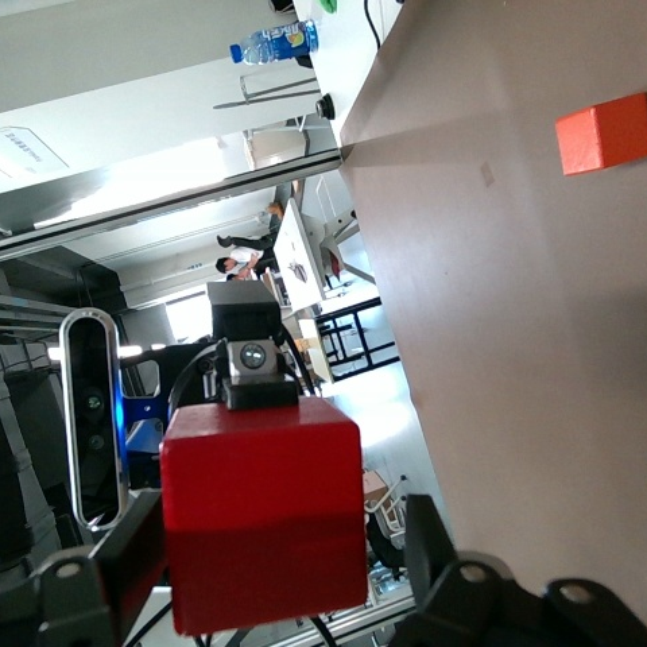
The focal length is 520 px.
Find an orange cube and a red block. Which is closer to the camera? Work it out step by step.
Orange cube: pixel (605, 132), depth ≈ 40.9 cm
Red block: pixel (260, 514), depth ≈ 14.6 cm
Comparison: 14.6 < 40.9
Answer: red block
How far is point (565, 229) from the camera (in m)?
0.560
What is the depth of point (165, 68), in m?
2.463
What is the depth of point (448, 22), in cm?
66.3
